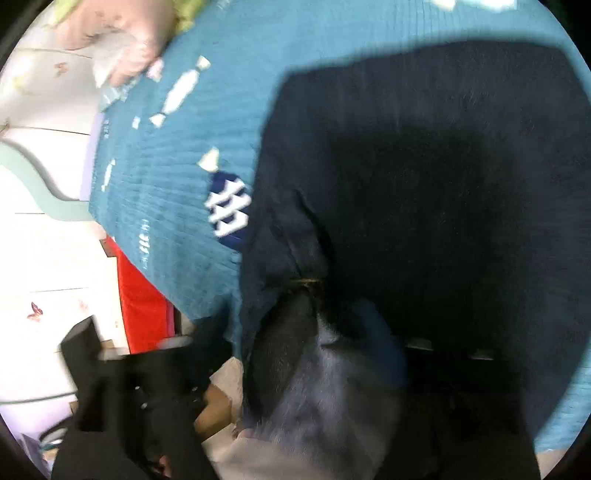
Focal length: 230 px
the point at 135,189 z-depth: 39.7 centimeters
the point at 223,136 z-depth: 24.2 centimeters
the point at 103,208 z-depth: 61.8 centimeters
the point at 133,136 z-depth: 43.1 centimeters
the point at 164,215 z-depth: 32.3 centimeters
